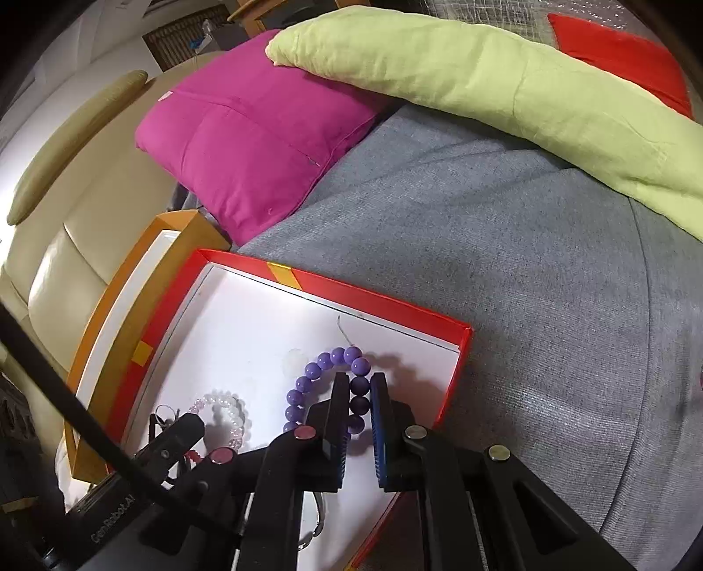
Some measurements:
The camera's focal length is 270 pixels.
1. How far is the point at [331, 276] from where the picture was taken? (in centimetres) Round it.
Depth: 19 centimetres.
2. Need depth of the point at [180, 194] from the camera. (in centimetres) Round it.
The camera is 36 centimetres from the point at [180, 194].
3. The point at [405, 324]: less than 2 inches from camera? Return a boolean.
false
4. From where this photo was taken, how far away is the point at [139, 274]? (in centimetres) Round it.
Close to 30 centimetres.
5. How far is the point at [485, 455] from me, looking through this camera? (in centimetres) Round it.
Roughly 6 centimetres.
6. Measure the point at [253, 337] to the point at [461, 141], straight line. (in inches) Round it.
approx 11 inches
